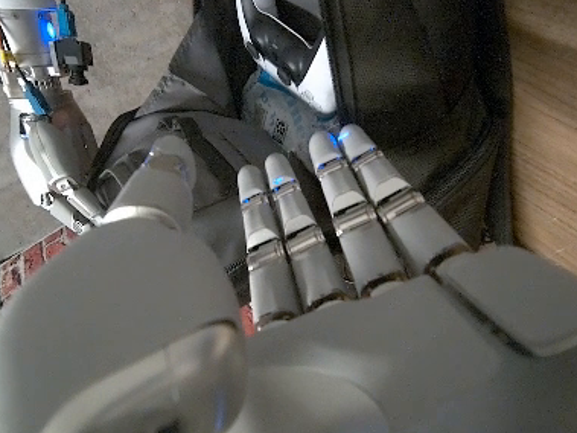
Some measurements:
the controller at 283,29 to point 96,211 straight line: 0.26 m
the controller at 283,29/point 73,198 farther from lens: Point 73,198
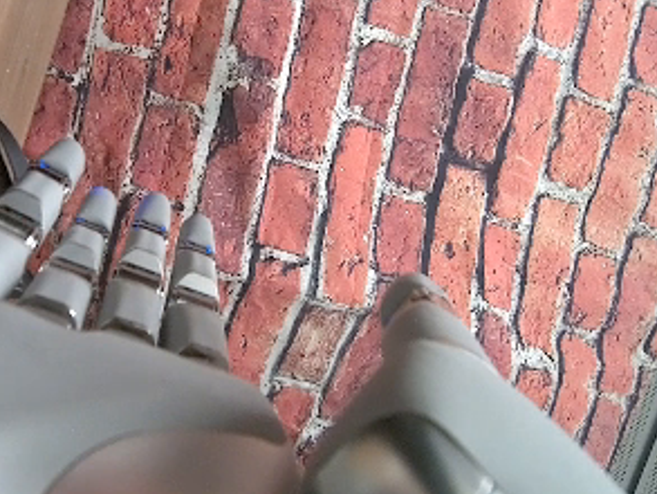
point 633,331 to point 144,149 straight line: 0.64 m
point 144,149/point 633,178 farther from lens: Point 633,178
